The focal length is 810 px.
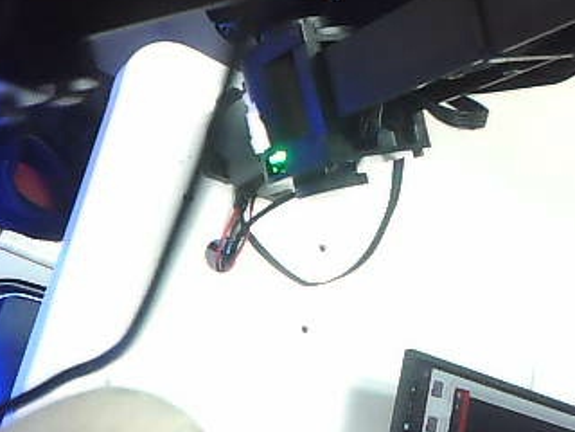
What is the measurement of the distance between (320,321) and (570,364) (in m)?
0.224

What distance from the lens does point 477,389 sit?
48.7 centimetres

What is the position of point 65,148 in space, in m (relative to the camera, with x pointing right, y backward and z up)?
(-0.302, -1.116, 0.092)

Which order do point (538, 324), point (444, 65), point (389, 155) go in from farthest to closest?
point (538, 324)
point (389, 155)
point (444, 65)

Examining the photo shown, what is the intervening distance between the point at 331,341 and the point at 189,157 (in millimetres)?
142

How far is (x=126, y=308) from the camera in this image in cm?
43.9

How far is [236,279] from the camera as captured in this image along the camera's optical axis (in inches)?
18.64

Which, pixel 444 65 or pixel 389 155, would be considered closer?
pixel 444 65

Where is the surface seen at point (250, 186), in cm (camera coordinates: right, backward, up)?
(-2.0, -45.3, 1.7)

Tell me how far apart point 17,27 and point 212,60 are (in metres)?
0.360

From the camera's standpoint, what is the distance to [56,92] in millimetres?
147

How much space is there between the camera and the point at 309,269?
0.500m

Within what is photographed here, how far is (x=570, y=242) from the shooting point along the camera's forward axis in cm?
62.8

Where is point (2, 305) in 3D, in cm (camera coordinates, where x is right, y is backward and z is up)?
(-36.0, -104.8, -11.2)

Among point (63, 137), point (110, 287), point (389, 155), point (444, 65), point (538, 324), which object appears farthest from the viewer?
point (63, 137)

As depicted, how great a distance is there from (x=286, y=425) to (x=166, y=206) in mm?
145

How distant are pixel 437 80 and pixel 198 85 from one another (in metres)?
0.228

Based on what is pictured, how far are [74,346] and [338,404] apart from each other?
0.166m

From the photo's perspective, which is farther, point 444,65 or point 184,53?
point 184,53

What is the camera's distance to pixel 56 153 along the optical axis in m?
1.103

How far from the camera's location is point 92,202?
1.433ft

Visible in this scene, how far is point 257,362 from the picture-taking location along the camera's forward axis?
0.474 m

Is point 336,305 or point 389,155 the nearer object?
point 389,155
